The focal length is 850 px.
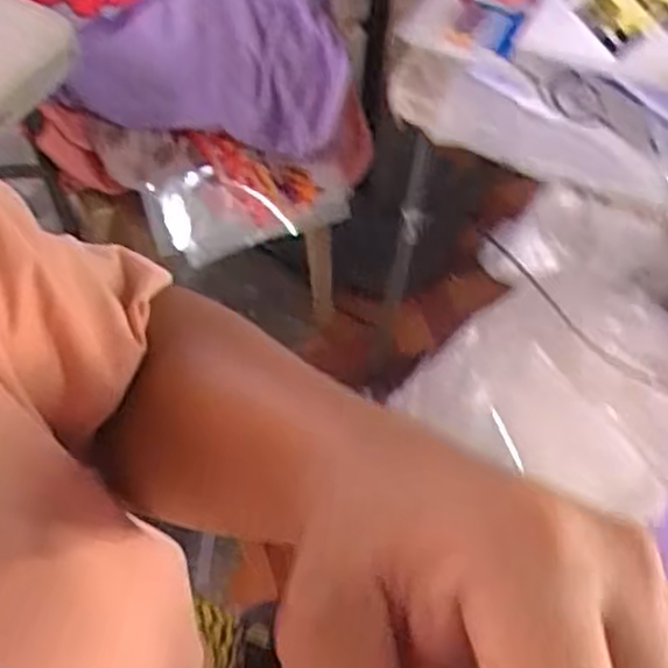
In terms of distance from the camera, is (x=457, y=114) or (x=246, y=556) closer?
(x=457, y=114)

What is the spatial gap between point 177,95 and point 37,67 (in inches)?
9.08

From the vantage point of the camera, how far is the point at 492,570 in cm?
16.5

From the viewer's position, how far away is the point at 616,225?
154.8cm

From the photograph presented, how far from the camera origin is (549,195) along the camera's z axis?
163.4 centimetres

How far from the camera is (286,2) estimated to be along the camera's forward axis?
4.170 feet

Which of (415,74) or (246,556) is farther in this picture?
(246,556)

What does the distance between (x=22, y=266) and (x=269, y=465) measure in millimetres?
113

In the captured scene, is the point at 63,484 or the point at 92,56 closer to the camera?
the point at 63,484

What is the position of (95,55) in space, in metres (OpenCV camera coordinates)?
(-0.350, -0.408, 1.234)

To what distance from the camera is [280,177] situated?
4.205ft

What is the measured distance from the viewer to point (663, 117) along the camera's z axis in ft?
2.94

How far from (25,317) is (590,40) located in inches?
27.87

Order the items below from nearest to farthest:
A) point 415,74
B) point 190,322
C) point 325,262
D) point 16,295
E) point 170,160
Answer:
point 16,295 → point 190,322 → point 415,74 → point 170,160 → point 325,262

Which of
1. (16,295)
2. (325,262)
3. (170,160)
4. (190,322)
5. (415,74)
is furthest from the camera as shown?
(325,262)

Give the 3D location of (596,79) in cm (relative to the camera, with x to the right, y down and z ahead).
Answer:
(27.4, -26.6, 89.1)

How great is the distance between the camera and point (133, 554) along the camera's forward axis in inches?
14.48

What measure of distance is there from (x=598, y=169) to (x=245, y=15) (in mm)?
580

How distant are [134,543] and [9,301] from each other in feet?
0.41

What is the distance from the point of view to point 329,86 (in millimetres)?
1299

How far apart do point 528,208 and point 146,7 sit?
891 mm

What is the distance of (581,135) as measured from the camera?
953 millimetres

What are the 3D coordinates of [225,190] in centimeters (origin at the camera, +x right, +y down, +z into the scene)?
(-16.1, -21.3, 125.9)
